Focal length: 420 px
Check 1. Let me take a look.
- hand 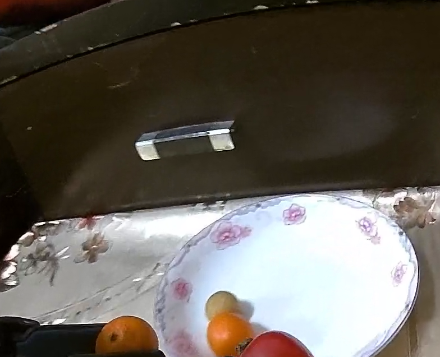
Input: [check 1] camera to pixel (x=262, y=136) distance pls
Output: 35.9 centimetres
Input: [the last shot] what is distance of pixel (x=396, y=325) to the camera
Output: 20.6 centimetres
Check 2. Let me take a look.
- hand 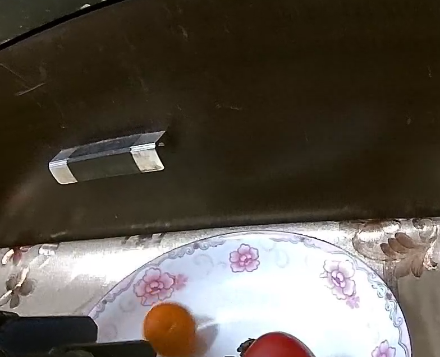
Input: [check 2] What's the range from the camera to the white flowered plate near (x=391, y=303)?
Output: 17.5 centimetres
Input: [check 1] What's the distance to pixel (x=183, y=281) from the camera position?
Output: 31.2 centimetres
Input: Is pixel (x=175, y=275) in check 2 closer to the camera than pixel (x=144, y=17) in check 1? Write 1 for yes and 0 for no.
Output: 1
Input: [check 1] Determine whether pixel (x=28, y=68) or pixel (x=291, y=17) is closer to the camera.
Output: pixel (x=291, y=17)
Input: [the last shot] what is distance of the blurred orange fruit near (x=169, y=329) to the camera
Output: 21.6 centimetres
